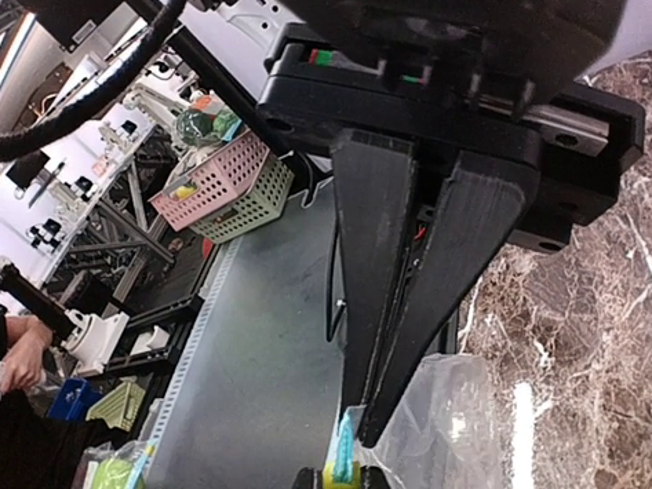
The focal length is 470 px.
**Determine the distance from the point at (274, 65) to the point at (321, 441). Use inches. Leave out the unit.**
16.1

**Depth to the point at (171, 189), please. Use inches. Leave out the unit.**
31.7

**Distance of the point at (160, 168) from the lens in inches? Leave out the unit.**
147.5

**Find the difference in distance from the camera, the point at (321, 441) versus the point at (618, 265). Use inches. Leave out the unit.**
3.7

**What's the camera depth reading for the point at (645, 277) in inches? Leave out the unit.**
12.7

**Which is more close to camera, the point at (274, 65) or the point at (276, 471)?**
point at (274, 65)

